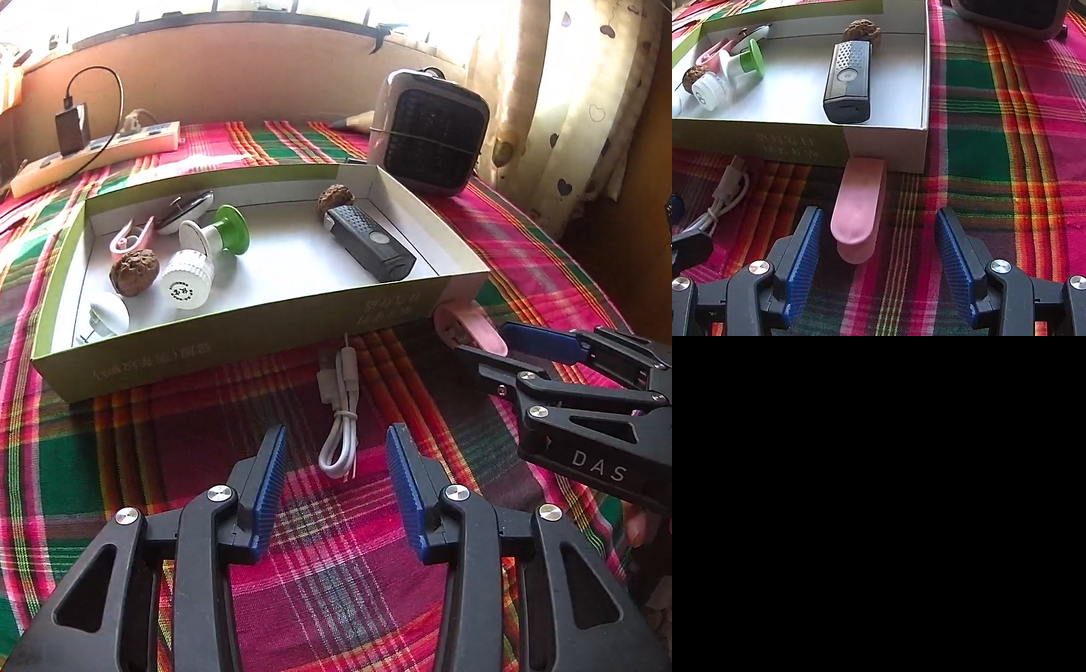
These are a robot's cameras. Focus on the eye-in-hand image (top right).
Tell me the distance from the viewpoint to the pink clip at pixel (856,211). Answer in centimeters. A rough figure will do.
around 11 centimeters
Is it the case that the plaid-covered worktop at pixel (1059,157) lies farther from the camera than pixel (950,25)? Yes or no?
no
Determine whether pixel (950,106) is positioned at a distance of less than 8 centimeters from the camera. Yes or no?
no
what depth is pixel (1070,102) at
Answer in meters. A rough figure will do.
around 0.17 meters
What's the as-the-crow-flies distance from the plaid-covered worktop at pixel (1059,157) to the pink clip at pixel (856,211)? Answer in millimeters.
around 126 millimeters
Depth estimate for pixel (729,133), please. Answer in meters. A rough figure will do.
around 0.14 meters
